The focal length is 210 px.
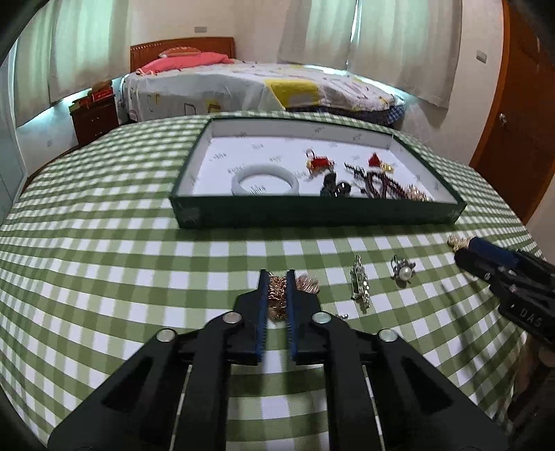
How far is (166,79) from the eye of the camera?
77.5 cm

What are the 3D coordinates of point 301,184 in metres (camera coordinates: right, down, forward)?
(0.026, -0.044, 0.234)

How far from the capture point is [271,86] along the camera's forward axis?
18.67 inches

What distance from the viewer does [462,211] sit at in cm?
19.9

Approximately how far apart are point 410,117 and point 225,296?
1.863m

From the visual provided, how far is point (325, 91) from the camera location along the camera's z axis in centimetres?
62.6

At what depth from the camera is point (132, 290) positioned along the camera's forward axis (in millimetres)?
124

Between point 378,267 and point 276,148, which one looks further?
point 276,148

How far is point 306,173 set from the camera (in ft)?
0.824

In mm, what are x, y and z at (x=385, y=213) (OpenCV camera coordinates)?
(102, -10, 185)

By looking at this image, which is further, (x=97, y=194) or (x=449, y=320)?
(x=97, y=194)

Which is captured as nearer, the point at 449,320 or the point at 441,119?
the point at 449,320

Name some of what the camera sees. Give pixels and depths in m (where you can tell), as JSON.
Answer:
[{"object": "dark green tray", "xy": [312, 217], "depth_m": 0.178}, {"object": "rhinestone clip", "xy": [359, 283], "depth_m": 0.145}, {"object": "white bangle", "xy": [265, 180]}, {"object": "pearl ring", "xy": [402, 271]}, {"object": "wooden door", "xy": [520, 121]}]

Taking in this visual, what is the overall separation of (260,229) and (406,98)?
180.4 centimetres

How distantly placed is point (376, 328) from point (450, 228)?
7.51 inches

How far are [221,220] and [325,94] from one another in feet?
2.190

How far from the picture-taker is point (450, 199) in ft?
0.730

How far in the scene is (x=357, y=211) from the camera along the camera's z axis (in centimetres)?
17.8
